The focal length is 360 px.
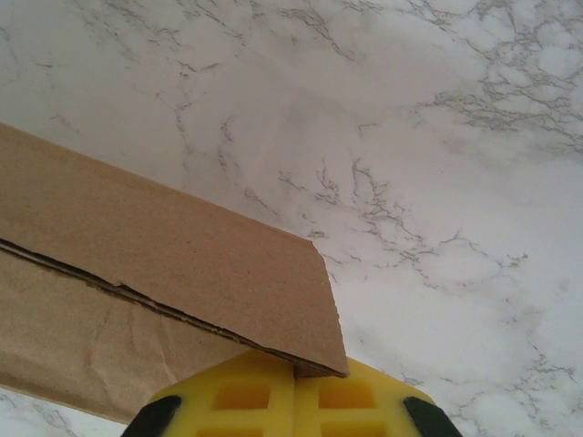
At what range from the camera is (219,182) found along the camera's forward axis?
0.27 m

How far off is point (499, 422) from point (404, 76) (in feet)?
0.89

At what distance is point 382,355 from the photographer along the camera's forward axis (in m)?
0.27

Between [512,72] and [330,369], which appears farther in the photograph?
[512,72]

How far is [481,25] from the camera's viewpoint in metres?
0.27

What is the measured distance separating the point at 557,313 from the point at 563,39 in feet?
0.68

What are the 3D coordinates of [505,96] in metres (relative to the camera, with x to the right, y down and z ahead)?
(0.161, -0.094, 0.268)

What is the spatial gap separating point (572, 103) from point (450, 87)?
0.306 ft

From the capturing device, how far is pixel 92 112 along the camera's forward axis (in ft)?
0.88

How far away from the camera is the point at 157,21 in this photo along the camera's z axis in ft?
0.88

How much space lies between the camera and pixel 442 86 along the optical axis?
10.55 inches

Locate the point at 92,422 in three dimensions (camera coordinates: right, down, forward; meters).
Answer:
(-0.148, 0.150, 0.265)

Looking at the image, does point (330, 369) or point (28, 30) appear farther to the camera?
point (28, 30)

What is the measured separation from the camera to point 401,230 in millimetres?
267

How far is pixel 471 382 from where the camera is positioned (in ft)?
0.87

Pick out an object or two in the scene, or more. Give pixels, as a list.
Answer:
- box (163, 246)

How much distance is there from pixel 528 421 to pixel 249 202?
266 mm
